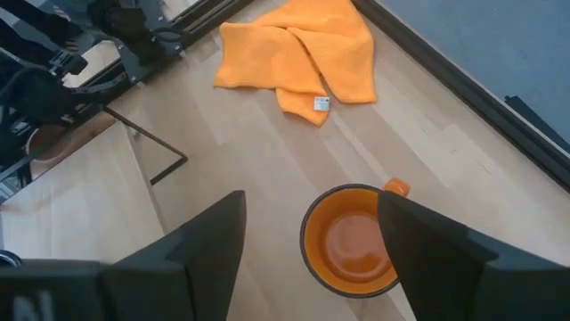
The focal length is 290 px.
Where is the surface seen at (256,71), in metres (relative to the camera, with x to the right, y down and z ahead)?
(-0.048, -0.152, 0.501)

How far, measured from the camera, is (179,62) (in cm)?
58.6

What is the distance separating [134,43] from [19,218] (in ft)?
1.17

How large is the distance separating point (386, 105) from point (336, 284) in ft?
0.89

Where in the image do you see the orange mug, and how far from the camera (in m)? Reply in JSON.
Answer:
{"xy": [349, 242], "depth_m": 0.367}

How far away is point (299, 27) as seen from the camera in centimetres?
49.8

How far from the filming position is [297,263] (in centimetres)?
39.1

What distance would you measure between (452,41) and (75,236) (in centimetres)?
156.4

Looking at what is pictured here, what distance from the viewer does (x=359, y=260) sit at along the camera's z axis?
35.8 cm

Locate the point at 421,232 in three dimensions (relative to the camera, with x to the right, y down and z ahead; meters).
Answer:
(0.036, 0.019, 0.077)

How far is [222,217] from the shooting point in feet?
0.27

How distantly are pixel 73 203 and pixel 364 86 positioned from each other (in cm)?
42.1

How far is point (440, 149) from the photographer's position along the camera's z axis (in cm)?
39.0

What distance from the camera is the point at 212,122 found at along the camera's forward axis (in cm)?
51.1

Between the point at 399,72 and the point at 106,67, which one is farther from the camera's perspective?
the point at 106,67

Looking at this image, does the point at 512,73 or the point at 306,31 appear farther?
the point at 512,73

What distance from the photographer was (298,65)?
47.7 centimetres

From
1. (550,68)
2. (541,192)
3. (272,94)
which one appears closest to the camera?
(541,192)
